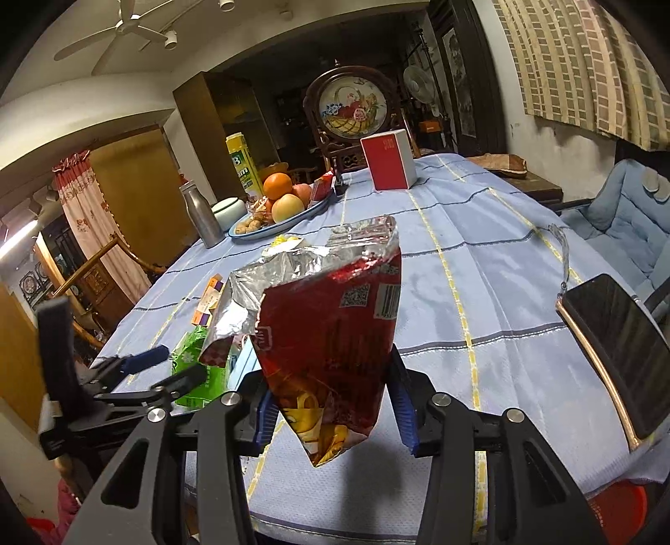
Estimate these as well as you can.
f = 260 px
The point at x=347, y=133 and the point at x=480, y=399: which is further from the camera?
[A] the point at x=480, y=399 [B] the point at x=347, y=133
Answer:
[B]
Report the depth value at the point at x=360, y=371.
[A] 9 centimetres [B] 6 centimetres
Answer:
[A]
Tell me which of the point at x=150, y=365 and the point at x=521, y=385 is more distant from the lens.
[A] the point at x=150, y=365 [B] the point at x=521, y=385
Answer:
[A]
Measure how far the point at x=150, y=365 and the point at x=158, y=265 are from each other.
[A] 220 centimetres [B] 147 centimetres
Answer:
[A]
Estimate how far from the lens the point at x=158, y=265 is.
[A] 190 centimetres [B] 87 centimetres
Answer:
[A]
How much is the distance from the point at x=347, y=133 to the point at x=240, y=143?
[A] 34 centimetres [B] 22 centimetres [C] 14 centimetres [D] 9 centimetres
Answer:
[A]
